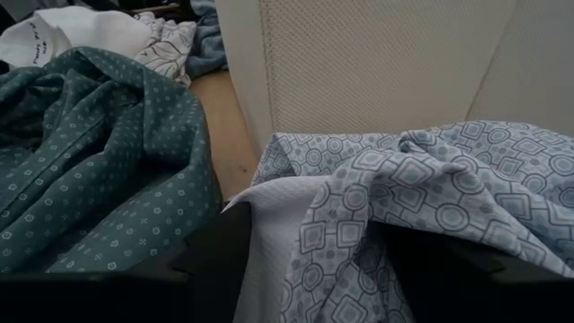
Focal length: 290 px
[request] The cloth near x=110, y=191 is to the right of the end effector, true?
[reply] no
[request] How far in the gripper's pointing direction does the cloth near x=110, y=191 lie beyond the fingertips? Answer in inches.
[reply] about 2.8 inches
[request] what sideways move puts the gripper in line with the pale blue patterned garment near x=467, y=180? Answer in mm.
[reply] 31 millimetres right
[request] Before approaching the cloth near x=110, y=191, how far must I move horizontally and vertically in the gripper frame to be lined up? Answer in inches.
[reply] 5.0 inches left, then 1.0 inches down
